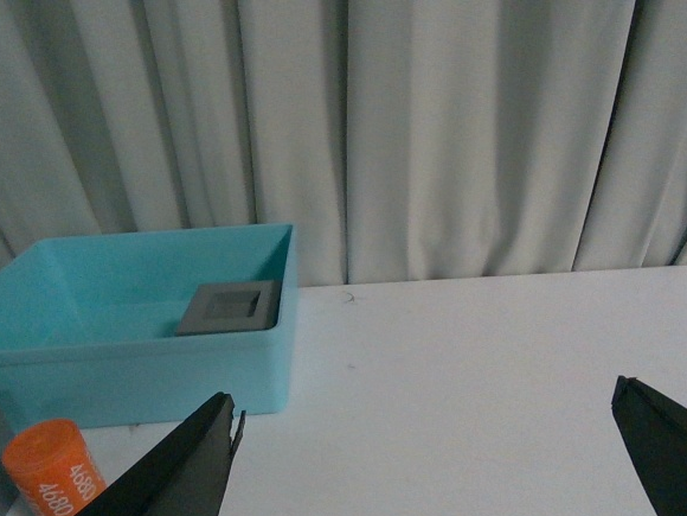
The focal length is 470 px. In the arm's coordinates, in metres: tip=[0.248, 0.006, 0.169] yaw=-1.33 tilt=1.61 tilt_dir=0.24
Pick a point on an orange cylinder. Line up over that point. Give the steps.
Orange cylinder: pixel (52, 471)
Spot straight below the gripper: below the image
Gap right in the image: about -0.231 m
Gap up in the image: about 0.146 m
Image right, in the arm's axes = (cos(yaw), sin(yaw)) = (cos(-1.33), sin(-1.33)) = (0.238, -0.971)
Image up, in the arm's axes = (-sin(yaw), cos(yaw)) = (0.971, 0.238)
Move = gap right * image right + gap up * image up = -0.231 * (0.238, -0.971) + 0.146 * (0.971, 0.238) = (0.087, 0.259) m
Target = tip + move = (0.248, 0.006) + (0.087, 0.259) = (0.335, 0.265) m
Length of the move = sqrt(0.087^2 + 0.259^2) = 0.273 m
Lined up already (within 0.02 m)? 0.273 >= 0.02, so no
